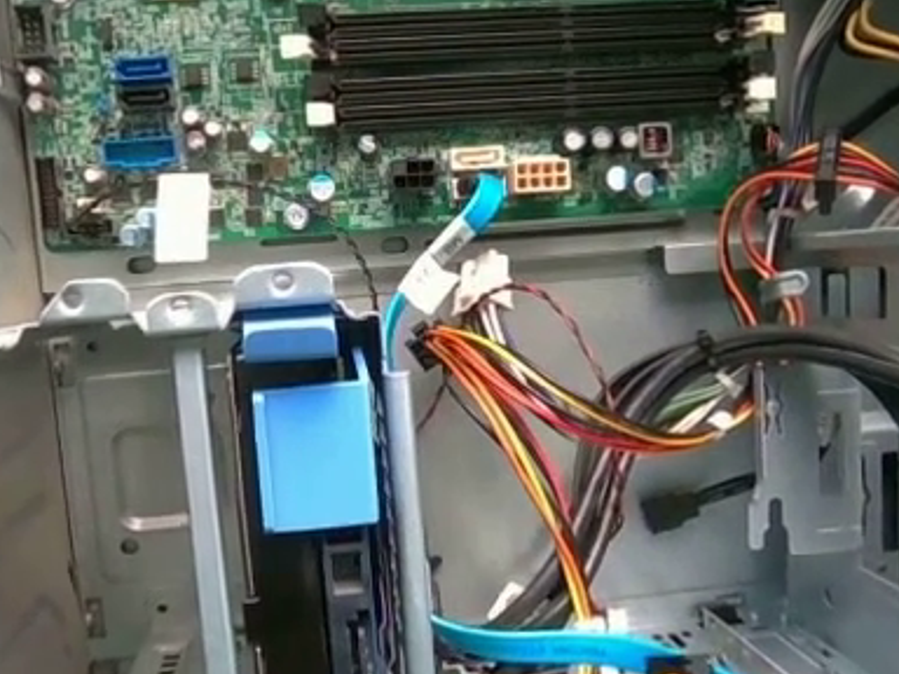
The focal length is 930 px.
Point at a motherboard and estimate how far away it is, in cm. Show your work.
Pixel: (335, 15)
Endpoints: (15, 28), (766, 28)
Apparent span = 766 - 15 = 751 px
Actual span ≈ 23.2 cm
Depth = focal length · actual span / apparent span = 930 · 23.2 / 751 = 28.7 cm
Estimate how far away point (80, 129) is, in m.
0.286
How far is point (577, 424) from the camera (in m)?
0.259
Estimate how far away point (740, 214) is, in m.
0.305
